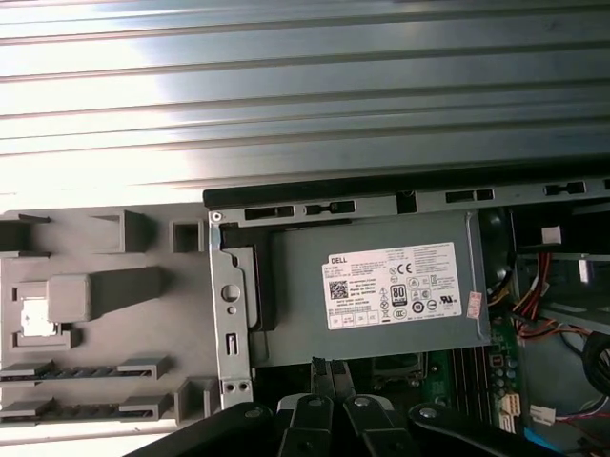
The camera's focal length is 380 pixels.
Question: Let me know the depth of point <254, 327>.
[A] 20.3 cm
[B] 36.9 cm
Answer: A

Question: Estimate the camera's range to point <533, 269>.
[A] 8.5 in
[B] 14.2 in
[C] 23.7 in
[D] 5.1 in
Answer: B

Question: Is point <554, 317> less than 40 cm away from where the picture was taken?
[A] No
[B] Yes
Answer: B

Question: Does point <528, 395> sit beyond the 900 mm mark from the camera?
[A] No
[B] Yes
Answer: A

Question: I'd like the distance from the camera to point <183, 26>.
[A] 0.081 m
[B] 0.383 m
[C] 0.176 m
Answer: B

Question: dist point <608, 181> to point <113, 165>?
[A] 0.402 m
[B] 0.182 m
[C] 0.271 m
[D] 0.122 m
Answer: A

